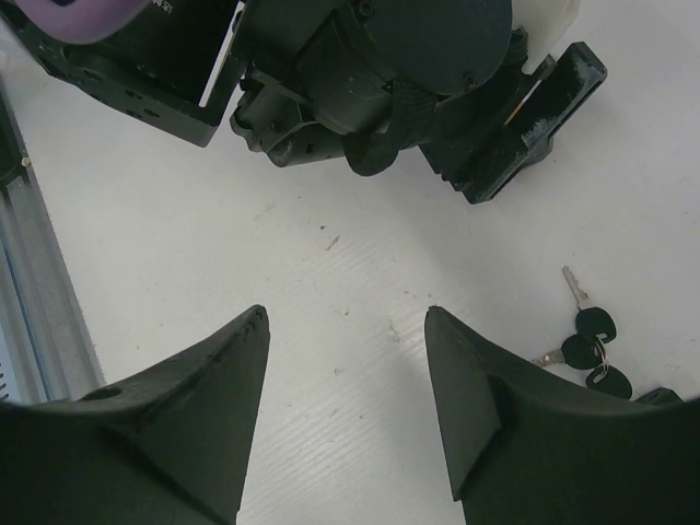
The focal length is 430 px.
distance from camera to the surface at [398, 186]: 13.1 inches.
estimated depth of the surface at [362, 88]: 5.1 inches.
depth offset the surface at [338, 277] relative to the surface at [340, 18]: 8.4 inches.
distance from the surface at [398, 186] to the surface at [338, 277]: 3.3 inches.
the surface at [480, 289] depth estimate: 11.8 inches.
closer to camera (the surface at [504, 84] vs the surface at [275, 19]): The surface at [275, 19].
